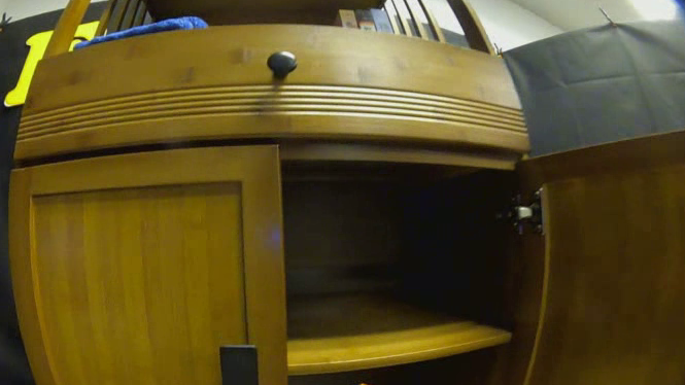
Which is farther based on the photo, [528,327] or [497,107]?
[497,107]

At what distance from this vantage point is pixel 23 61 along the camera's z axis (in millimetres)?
545

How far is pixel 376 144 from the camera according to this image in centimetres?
31.0

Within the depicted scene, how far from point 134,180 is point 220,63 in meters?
0.154

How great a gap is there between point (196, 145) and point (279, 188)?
0.089m

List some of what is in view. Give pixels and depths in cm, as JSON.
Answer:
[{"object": "blue cloth", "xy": [145, 29], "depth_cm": 32.1}, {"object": "wooden shoe cabinet", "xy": [272, 98], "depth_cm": 28.8}, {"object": "shelf", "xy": [385, 340], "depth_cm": 31.8}]

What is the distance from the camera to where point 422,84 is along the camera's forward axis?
0.327m

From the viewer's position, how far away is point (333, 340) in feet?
1.063

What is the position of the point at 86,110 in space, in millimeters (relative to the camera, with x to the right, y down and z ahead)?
(-241, -104, 243)

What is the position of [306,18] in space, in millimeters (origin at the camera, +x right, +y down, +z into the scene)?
(-64, -521, 749)

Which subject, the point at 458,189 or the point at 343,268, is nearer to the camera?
the point at 458,189

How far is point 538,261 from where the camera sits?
0.964 ft

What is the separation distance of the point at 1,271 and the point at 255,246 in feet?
2.619

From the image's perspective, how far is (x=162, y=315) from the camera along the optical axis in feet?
0.789

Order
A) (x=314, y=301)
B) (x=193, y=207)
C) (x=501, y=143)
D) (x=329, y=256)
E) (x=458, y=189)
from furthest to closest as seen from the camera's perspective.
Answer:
(x=329, y=256) → (x=314, y=301) → (x=458, y=189) → (x=501, y=143) → (x=193, y=207)

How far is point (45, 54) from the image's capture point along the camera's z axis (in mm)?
253

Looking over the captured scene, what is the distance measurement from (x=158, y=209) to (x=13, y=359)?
0.860 m

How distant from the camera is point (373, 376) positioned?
624mm
